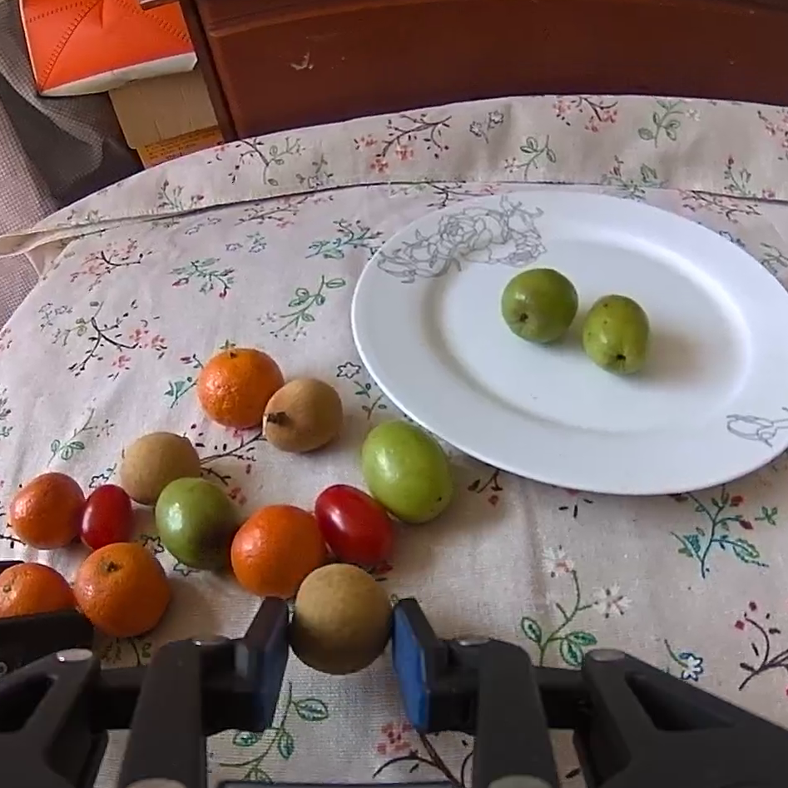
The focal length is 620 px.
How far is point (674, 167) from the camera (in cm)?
31.6
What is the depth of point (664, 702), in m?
0.075
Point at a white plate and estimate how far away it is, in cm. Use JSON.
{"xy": [513, 425], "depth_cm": 20.8}
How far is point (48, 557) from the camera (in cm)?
22.7
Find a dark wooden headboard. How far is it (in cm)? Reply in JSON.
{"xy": [513, 26], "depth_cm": 30.5}
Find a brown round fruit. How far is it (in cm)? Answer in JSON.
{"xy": [339, 613], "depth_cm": 13.6}
